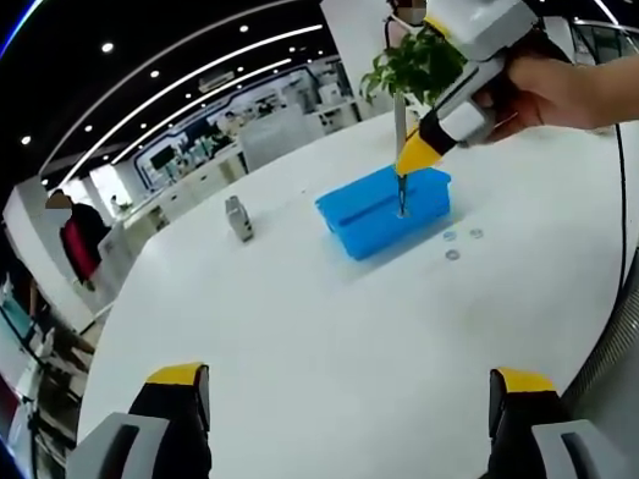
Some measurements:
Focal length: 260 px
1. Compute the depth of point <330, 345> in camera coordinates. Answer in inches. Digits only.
9.5
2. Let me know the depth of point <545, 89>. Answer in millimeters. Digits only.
102
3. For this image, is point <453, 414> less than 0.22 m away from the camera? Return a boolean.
true
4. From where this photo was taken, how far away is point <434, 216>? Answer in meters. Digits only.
0.326
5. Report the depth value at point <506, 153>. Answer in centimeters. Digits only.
40.4
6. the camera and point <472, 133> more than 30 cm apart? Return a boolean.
false
